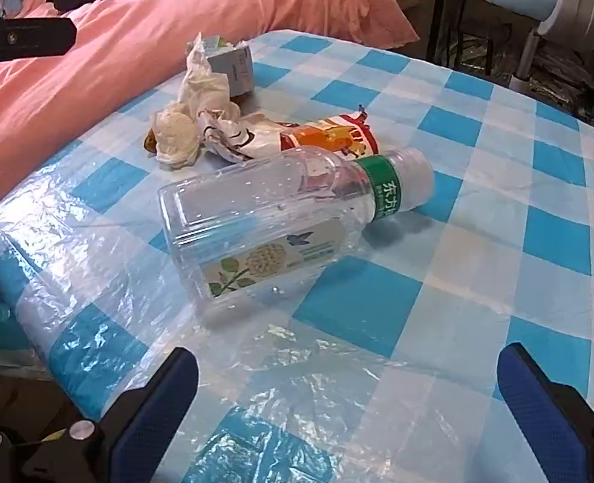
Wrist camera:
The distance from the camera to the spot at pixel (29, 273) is 21.6 centimetres.
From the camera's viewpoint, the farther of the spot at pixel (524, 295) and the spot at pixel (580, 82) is the spot at pixel (580, 82).
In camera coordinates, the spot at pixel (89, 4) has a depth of 71.7 centimetres.
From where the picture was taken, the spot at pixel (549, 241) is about 21.9 centimetres away.
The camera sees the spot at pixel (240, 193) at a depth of 18.4 centimetres.
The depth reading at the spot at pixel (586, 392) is 14.3 centimetres.
